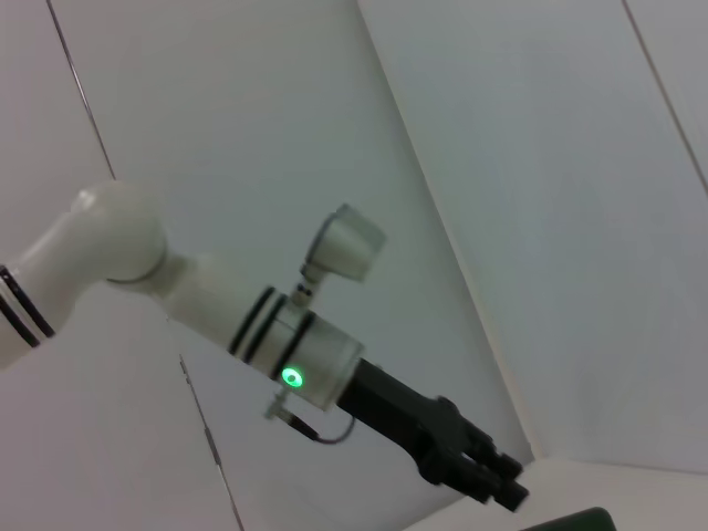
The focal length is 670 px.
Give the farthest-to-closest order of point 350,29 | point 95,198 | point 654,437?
point 350,29
point 654,437
point 95,198

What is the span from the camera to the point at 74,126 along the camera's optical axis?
0.771 metres

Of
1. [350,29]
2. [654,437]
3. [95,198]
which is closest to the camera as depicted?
[95,198]

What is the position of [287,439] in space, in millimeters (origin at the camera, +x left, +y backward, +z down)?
(89, -802, 206)

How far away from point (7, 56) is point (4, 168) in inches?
5.04

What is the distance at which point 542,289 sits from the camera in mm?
791

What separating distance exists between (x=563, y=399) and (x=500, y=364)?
117 mm

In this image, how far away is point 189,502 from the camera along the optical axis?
75.0 cm

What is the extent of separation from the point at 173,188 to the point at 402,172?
12.16 inches

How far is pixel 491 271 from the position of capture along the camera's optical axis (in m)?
0.870

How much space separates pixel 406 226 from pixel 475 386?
236mm

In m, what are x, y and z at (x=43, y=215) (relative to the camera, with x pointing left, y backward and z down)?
(0.350, -0.745, -0.058)

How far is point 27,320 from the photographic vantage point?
40.9cm

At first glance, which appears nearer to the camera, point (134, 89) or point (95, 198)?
point (95, 198)

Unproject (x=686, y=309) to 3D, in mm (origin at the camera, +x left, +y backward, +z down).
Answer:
(-297, -617, 38)

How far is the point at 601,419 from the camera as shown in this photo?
2.522 ft

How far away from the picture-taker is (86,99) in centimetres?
77.9

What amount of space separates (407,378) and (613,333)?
272mm

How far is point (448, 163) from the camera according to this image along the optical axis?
881 mm

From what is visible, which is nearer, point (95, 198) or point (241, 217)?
point (95, 198)

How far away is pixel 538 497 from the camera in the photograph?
0.768 metres

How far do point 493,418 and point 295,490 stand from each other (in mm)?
285
